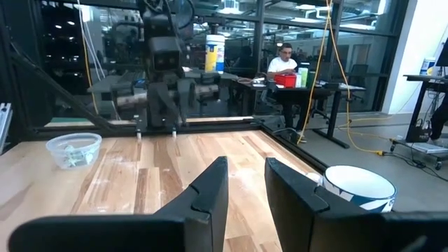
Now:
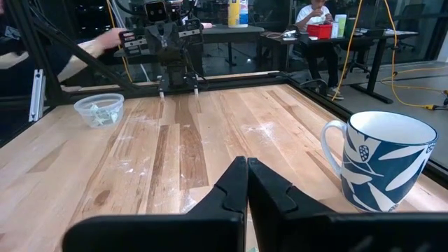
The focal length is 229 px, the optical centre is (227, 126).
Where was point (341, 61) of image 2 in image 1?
[305, 108]
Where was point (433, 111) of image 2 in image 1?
[383, 157]
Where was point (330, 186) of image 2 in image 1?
hidden
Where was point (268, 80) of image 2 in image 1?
[243, 126]
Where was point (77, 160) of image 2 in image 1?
[45, 207]
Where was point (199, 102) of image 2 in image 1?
[177, 145]
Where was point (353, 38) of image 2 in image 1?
[314, 88]
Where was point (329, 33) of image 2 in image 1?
[293, 83]
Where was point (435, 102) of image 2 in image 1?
[384, 148]
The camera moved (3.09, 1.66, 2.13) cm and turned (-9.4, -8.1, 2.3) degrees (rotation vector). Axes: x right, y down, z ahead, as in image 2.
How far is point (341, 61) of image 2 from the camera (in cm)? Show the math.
Same point in image 1: (305, 108)
Lens distortion: small
With the camera's turn undone = (305, 108) rotated by (9.4, 8.1, -2.3) degrees = (345, 63)
Parallax in x = 345 - 341 = 4 px, too small to triangulate
Depth ≈ 309.4 cm
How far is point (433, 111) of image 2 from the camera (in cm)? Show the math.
Same point in image 1: (383, 157)
Lens distortion: small
With the camera's turn undone = (383, 157) rotated by (9.4, 8.1, -2.3) degrees = (435, 113)
Parallax in x = 435 - 433 = 2 px, too small to triangulate
Depth ≈ 249.4 cm
